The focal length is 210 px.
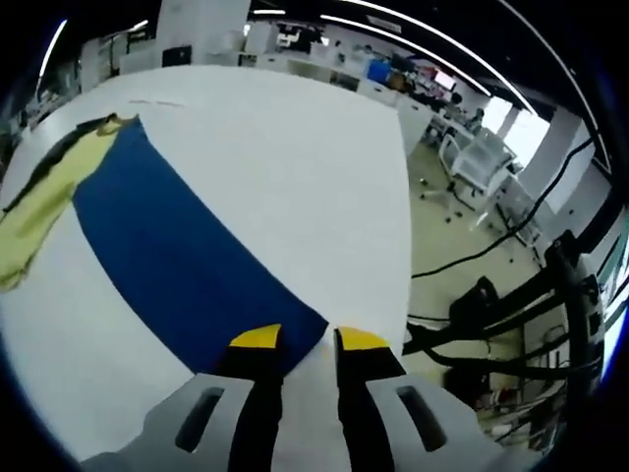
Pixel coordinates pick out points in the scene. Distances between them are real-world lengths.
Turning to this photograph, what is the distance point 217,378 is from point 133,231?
0.503ft

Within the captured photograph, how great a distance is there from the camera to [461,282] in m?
1.256

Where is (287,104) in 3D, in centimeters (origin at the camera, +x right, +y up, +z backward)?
(-5.1, 29.3, -39.6)

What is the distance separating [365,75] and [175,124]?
85.86 inches

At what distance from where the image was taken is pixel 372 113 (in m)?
0.525

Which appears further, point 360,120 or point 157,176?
point 360,120

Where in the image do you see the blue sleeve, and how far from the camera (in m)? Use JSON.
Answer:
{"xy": [167, 236], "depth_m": 0.143}

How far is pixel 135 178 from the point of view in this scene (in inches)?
6.69

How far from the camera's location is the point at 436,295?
3.732 feet

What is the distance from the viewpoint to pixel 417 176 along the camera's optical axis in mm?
2036

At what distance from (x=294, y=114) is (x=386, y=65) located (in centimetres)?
202.6

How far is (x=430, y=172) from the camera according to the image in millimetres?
2252

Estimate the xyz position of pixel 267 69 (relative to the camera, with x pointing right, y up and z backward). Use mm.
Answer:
(-466, 1831, -1708)

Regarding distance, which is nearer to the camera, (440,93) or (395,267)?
(395,267)

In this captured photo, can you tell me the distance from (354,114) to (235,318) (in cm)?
52.2

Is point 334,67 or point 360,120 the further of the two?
point 334,67

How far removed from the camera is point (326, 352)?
0.125 meters

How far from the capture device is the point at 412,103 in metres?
1.554
